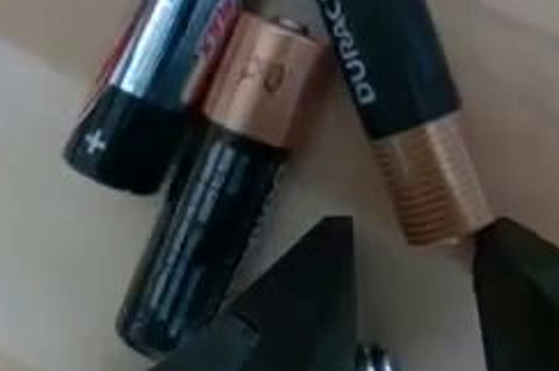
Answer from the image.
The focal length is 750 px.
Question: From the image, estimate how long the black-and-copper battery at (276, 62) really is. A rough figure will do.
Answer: about 5 centimetres

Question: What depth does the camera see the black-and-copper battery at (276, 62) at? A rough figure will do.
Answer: about 10 centimetres

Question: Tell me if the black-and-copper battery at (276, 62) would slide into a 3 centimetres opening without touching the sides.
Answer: yes

